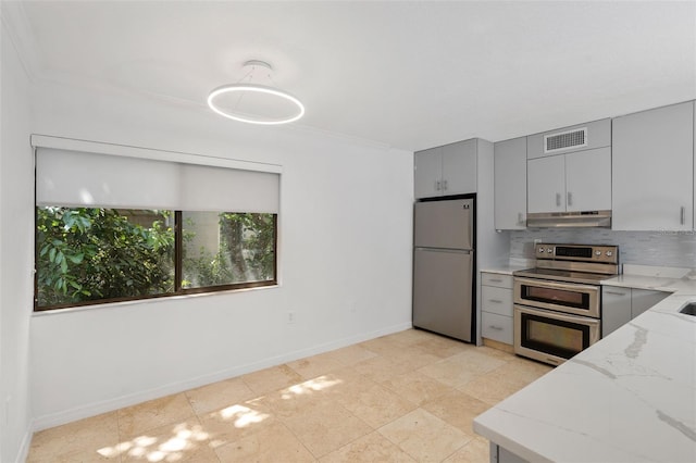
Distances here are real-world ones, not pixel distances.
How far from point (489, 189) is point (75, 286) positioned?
13.0ft

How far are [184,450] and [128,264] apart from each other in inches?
56.5

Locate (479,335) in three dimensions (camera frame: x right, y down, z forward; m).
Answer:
(1.46, 1.15, 3.88)

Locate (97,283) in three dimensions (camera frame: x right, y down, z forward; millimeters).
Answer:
(-1863, 384, 2592)

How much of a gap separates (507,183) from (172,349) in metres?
3.69

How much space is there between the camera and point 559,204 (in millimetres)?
3475

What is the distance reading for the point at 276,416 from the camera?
2465 millimetres

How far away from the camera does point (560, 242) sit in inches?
151

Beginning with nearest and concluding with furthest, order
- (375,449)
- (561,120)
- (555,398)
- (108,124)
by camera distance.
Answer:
1. (555,398)
2. (375,449)
3. (108,124)
4. (561,120)

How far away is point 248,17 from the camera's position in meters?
1.70

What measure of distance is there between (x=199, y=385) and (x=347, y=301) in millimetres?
1674

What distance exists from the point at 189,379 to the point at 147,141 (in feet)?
6.33

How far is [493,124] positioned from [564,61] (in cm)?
124

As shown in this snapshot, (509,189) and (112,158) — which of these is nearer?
(112,158)

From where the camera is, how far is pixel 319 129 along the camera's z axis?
350cm

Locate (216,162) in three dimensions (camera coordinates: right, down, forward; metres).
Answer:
(-1.12, -0.59, 2.97)

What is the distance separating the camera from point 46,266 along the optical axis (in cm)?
240

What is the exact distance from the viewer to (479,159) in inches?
151

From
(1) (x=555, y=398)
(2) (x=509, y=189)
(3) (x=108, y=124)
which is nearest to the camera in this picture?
(1) (x=555, y=398)

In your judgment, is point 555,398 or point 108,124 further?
point 108,124

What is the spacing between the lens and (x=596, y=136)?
3.21m

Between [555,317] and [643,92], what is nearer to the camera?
[643,92]

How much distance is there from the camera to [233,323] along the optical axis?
3.12m
